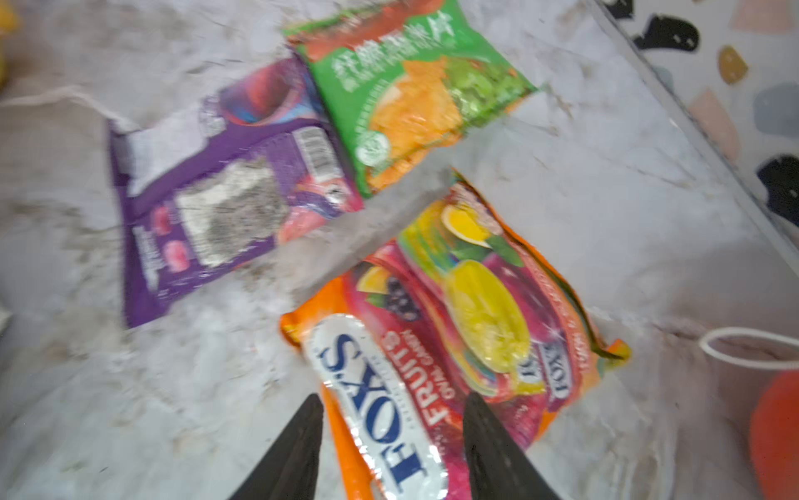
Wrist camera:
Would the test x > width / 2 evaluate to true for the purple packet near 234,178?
no

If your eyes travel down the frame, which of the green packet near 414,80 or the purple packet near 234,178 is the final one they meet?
the purple packet

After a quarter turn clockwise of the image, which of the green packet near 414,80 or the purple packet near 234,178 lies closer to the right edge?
the green packet

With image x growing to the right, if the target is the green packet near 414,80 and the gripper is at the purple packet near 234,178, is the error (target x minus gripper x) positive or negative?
positive

